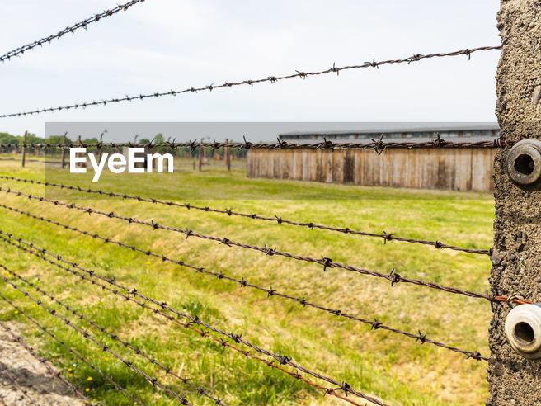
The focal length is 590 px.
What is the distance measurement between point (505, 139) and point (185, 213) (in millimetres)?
14983

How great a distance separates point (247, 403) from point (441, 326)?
413 cm

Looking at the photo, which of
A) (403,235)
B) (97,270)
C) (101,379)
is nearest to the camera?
(101,379)

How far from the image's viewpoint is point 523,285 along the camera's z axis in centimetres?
169

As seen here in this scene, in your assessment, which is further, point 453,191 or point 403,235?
point 453,191

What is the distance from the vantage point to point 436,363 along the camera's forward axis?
8191 millimetres

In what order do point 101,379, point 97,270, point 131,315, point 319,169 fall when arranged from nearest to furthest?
1. point 101,379
2. point 131,315
3. point 97,270
4. point 319,169

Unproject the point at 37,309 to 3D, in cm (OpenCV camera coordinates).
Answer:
(-300, 137, 745)

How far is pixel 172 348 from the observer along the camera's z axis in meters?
6.62

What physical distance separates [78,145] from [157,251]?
10.2 meters

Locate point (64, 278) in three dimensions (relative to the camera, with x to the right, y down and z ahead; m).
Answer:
(-3.31, 1.21, 9.33)

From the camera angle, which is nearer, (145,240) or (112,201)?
(145,240)

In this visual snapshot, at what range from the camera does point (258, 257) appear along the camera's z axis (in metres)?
11.8

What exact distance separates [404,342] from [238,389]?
12.1ft

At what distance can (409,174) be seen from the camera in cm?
2455

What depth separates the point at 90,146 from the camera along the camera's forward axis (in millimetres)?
3151

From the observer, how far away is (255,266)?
11.5 m

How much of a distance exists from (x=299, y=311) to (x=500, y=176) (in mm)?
8432

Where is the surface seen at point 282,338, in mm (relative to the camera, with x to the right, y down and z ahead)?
(125, 1706, 7736)

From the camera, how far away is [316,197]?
72.2ft

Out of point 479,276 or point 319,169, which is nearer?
point 479,276

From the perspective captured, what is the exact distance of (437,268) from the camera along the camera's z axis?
10.6 m

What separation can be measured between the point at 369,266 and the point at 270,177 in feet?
65.5
